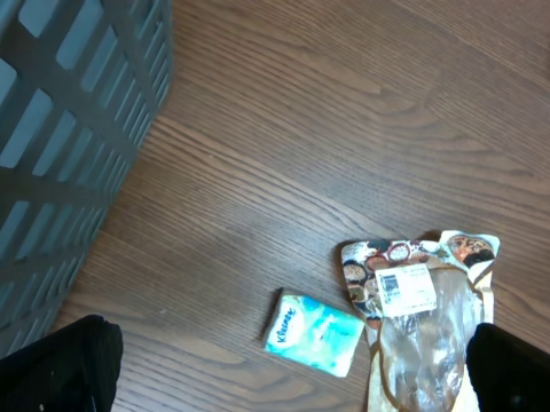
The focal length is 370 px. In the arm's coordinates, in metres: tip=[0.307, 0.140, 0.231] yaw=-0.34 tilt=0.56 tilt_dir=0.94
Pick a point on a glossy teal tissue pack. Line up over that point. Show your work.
Glossy teal tissue pack: at (313, 332)
Where the gripper would land: (240, 266)
Gap right in the picture ≈ 0.060 m
Gap up in the picture ≈ -0.052 m
Picture right, in the arm's axes = (cos(yaw), sin(yaw)) = (cos(-0.34), sin(-0.34)) = (0.943, -0.333)
Picture up, in the arm's axes = (-sin(yaw), cos(yaw)) = (0.333, 0.943)
Move = gap right · picture right + gap up · picture up = 0.060 · (0.943, -0.333) + (-0.052) · (0.333, 0.943) = (0.039, -0.069) m
Target = tip + move = (0.307, 0.140) + (0.039, -0.069) = (0.346, 0.071) m
Distance to move = √(0.039² + (-0.069)²) = 0.079 m
Already lined up (within 0.02 m)? 0.079 ≥ 0.02, so no
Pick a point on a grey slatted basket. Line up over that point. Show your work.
Grey slatted basket: at (48, 69)
Where the gripper would land: (240, 266)
Gap right in the picture ≈ -0.076 m
Gap up in the picture ≈ 0.081 m
Picture right, in the arm's axes = (cos(yaw), sin(yaw)) = (cos(-0.34), sin(-0.34)) = (0.943, -0.333)
Picture up, in the arm's axes = (-sin(yaw), cos(yaw)) = (0.333, 0.943)
Move = gap right · picture right + gap up · picture up = -0.076 · (0.943, -0.333) + 0.081 · (0.333, 0.943) = (-0.045, 0.102) m
Target = tip + move = (0.307, 0.140) + (-0.045, 0.102) = (0.262, 0.242) m
Distance to move = √((-0.045)² + 0.102²) = 0.111 m
Already lined up (within 0.02 m)? 0.111 ≥ 0.02, so no
